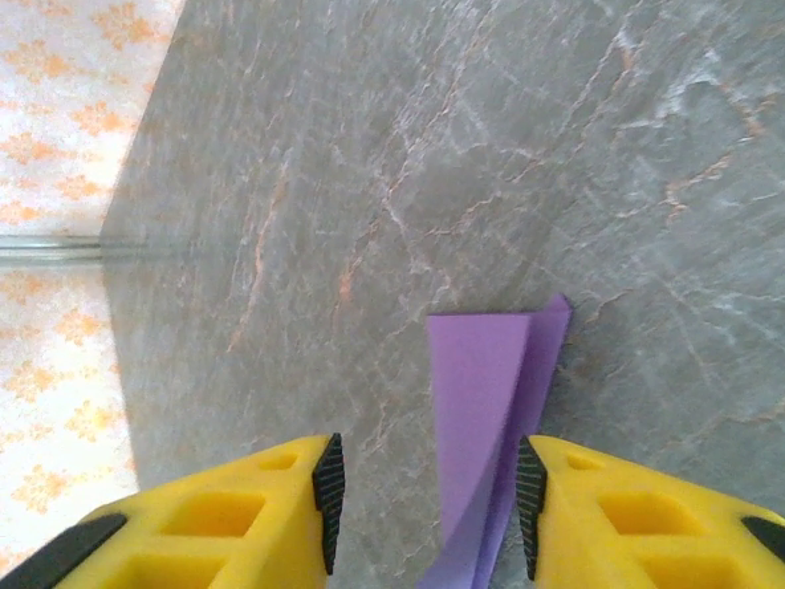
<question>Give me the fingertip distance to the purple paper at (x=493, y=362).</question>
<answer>13.3 centimetres.</answer>
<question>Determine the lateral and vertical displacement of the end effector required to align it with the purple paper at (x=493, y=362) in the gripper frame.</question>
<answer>Right: 2.7 centimetres, down: 6.3 centimetres.</answer>
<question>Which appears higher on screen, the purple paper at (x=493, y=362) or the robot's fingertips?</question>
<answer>The purple paper at (x=493, y=362).</answer>
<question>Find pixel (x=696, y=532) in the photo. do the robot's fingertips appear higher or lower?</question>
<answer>Higher.</answer>
